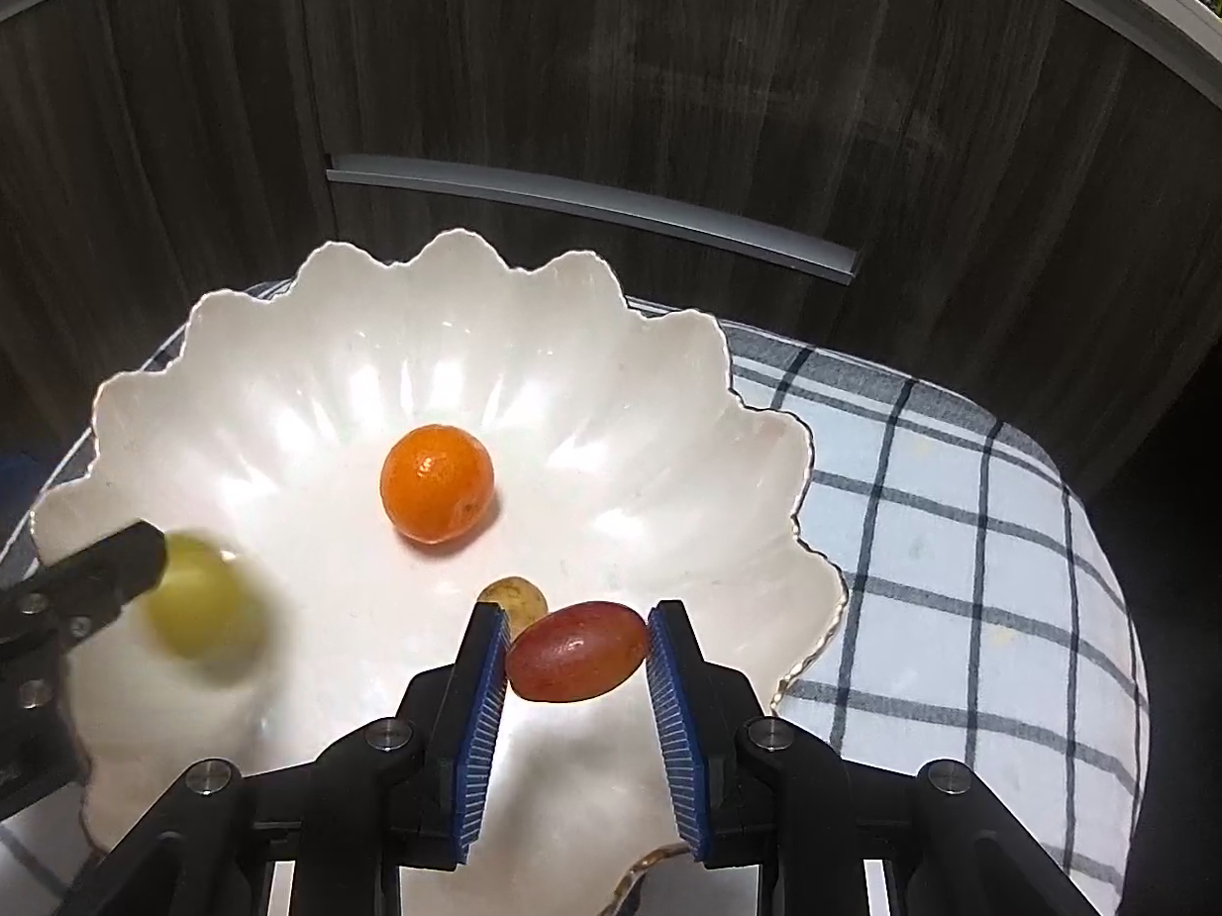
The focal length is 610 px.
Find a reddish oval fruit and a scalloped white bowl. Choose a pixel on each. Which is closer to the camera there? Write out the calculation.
Reddish oval fruit: at (581, 651), depth ≈ 11.0 cm
Scalloped white bowl: at (643, 485), depth ≈ 25.1 cm
Compare the depths: 11.0 < 25.1
Closer: reddish oval fruit
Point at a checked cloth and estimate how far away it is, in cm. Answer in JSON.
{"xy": [983, 647], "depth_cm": 21.7}
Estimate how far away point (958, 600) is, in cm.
23.3
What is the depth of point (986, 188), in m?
0.405
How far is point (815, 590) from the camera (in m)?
0.171
